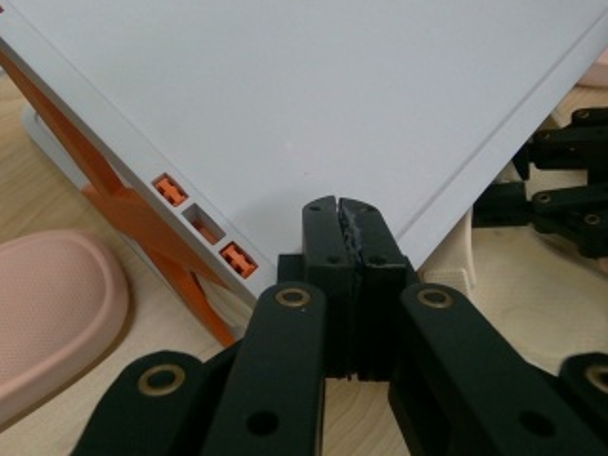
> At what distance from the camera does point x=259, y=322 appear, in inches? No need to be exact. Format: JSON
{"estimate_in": 3}
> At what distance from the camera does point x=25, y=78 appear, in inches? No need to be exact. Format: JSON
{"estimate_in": 6}
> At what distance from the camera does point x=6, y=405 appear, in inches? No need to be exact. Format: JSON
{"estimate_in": 8}
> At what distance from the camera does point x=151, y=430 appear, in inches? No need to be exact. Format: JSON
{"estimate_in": 2}
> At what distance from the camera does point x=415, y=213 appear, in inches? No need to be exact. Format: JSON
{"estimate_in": 5}
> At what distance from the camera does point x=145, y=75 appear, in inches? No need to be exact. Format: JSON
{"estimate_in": 5}
